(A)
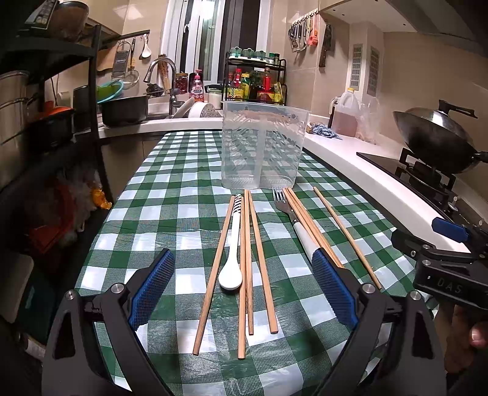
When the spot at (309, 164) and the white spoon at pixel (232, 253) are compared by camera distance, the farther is the spot at (309, 164).
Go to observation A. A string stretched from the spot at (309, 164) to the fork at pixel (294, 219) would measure 29.5cm.
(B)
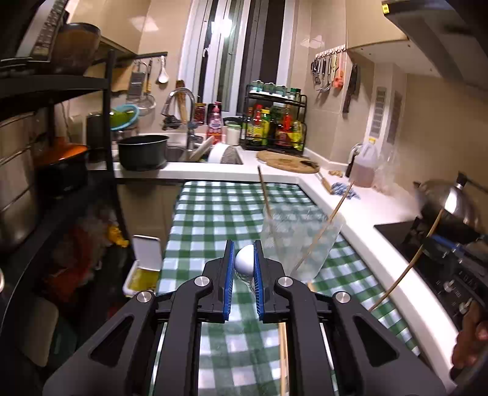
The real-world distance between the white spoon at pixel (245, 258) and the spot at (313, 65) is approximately 132.4cm.
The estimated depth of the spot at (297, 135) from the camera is 113.8cm.
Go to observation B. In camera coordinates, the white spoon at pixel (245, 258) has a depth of 11.5cm.
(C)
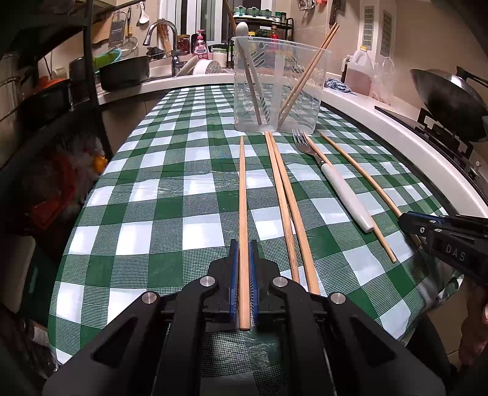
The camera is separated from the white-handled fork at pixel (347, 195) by 16.8cm.
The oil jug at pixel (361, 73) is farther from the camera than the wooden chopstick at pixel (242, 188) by 40.4cm.
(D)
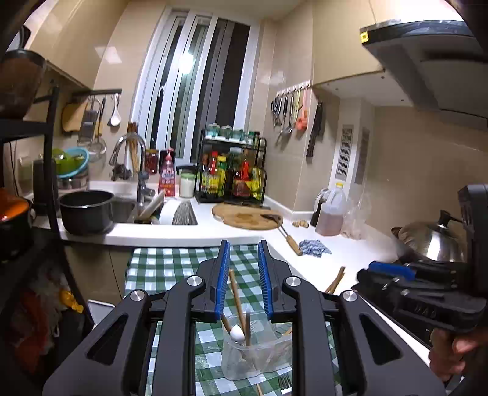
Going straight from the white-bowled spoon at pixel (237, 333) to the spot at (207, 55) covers 147.7cm.
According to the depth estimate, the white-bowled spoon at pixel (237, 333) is 17.1cm from the camera.
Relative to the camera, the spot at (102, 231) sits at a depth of 50.3cm.
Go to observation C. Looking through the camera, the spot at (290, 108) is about 27.0cm away.
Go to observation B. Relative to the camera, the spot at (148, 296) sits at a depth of 6.4cm.
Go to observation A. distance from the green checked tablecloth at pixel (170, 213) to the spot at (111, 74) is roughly 136.4cm
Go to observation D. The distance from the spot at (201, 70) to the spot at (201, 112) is 32.2cm.
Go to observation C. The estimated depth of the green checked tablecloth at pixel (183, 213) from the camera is 15.4cm.
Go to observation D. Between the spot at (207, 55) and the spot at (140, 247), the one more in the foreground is the spot at (140, 247).
